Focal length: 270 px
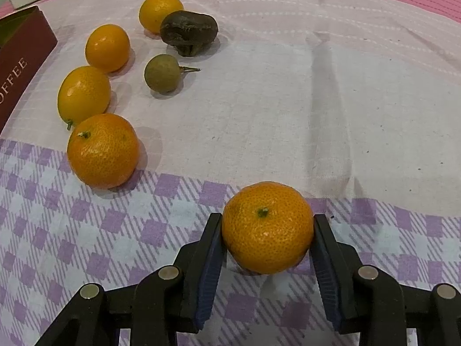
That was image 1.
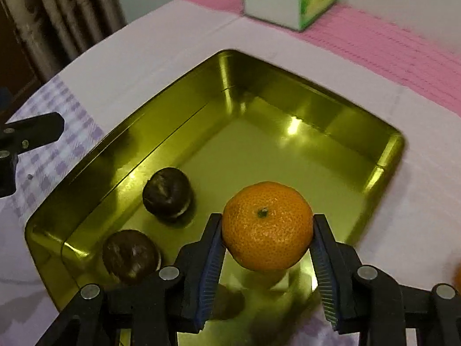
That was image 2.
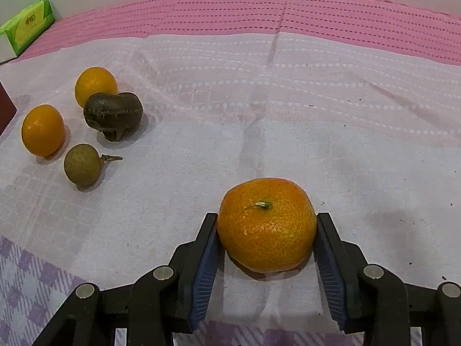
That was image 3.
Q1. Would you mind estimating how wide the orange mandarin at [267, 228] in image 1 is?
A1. 3.7 cm

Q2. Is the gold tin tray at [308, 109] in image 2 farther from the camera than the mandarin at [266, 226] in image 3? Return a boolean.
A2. True

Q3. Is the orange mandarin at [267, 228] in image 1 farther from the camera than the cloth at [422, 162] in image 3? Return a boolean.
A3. False

